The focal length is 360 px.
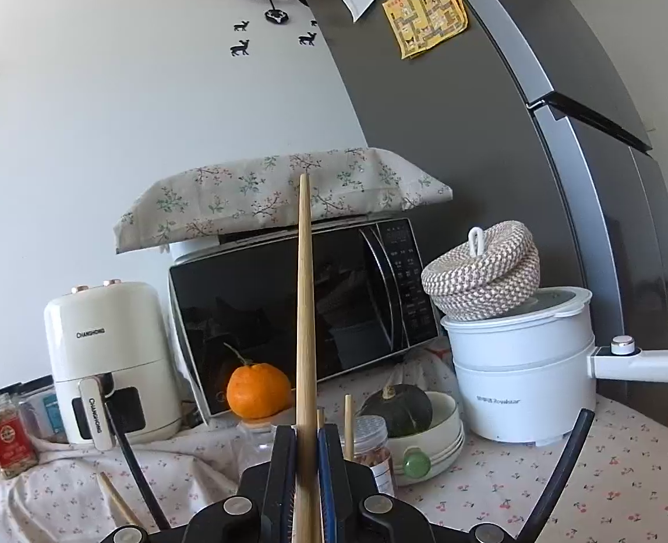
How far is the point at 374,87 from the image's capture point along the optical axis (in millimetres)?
934

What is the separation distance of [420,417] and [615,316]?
0.395 metres

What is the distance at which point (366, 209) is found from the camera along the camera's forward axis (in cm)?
62.6

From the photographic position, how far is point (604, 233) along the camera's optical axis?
0.475 m

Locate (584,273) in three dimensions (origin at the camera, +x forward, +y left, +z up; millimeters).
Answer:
(523, -440, 20)

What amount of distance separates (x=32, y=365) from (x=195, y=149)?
703 mm

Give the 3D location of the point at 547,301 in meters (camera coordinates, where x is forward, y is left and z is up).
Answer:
(0.441, -0.300, -0.028)

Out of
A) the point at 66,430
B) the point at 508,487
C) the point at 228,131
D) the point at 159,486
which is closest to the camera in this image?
the point at 508,487

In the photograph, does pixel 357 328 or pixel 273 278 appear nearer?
pixel 273 278

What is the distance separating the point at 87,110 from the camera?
31.56 inches

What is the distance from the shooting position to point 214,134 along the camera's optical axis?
0.912 m

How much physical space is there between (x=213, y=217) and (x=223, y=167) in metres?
0.098

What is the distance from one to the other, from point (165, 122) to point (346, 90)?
0.559 metres

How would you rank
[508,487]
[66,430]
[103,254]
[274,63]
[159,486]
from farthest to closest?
[274,63]
[103,254]
[66,430]
[159,486]
[508,487]

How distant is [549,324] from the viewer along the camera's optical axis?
36.3cm

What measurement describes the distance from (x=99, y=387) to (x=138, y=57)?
102.9 cm

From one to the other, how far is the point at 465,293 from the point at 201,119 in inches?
33.80

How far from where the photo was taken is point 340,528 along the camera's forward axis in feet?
0.210

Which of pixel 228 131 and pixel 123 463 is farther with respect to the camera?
pixel 228 131

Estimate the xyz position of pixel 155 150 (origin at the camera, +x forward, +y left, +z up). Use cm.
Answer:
(85.0, 46.6, 34.9)

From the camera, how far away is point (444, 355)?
750mm

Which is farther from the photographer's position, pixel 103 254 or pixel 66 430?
pixel 103 254

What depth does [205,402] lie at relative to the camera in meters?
0.487
